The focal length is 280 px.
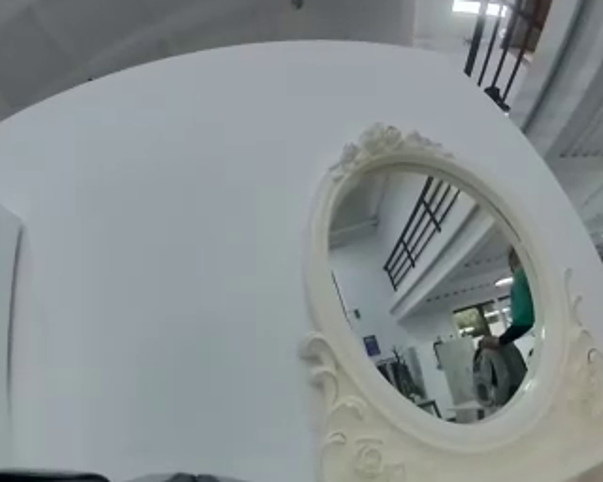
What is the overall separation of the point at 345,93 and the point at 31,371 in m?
1.288

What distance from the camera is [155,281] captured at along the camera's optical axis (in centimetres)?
63.1

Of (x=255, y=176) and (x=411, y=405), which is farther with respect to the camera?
(x=255, y=176)

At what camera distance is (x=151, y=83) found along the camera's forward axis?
113.4 cm

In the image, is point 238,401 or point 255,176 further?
point 255,176

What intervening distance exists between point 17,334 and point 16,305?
0.111 m

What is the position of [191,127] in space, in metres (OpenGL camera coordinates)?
(-0.336, 0.396, -0.923)

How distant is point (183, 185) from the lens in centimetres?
78.6

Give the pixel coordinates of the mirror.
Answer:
(453, 317)

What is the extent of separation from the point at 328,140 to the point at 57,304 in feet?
2.972

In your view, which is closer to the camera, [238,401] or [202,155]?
[238,401]

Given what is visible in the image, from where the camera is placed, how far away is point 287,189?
2.476 feet

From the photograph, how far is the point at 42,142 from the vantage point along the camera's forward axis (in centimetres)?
106.8

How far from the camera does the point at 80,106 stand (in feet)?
3.829

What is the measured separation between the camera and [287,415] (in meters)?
0.479

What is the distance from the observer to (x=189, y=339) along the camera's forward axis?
55.4 cm

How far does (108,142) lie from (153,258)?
24.86 inches

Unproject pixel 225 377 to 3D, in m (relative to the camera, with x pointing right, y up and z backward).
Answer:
(-0.143, -0.272, -0.513)
